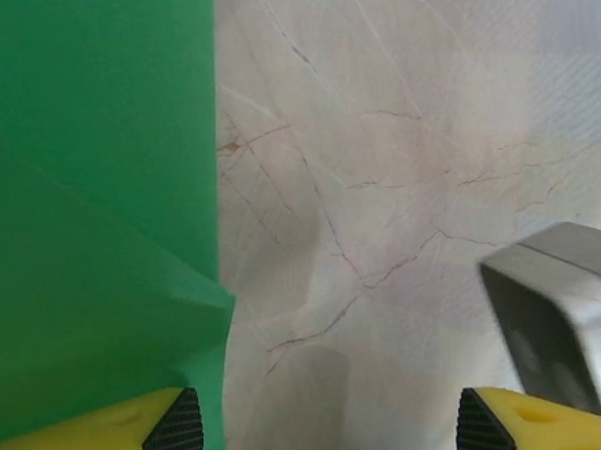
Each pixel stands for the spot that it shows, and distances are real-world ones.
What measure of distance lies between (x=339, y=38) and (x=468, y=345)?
127mm

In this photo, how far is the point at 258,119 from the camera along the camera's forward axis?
100mm

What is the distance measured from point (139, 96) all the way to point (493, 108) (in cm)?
12.5

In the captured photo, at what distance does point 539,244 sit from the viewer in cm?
11.2

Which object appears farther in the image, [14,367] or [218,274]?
[218,274]

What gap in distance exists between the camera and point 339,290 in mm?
129

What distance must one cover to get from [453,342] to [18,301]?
14.4cm

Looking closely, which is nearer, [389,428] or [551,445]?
[551,445]

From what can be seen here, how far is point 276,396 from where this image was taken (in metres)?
0.120

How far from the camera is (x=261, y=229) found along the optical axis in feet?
0.347

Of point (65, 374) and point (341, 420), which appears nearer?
point (65, 374)

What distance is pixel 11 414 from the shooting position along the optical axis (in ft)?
0.253

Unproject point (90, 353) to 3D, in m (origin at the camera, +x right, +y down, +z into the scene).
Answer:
(-0.032, 0.020, 0.084)

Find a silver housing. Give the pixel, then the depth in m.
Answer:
[587,312], 0.085 m

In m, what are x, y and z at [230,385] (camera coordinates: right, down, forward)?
(-0.014, 0.032, 0.109)

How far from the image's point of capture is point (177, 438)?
0.083 meters

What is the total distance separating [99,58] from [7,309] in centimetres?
3.6

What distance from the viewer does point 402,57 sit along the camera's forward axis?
128 millimetres
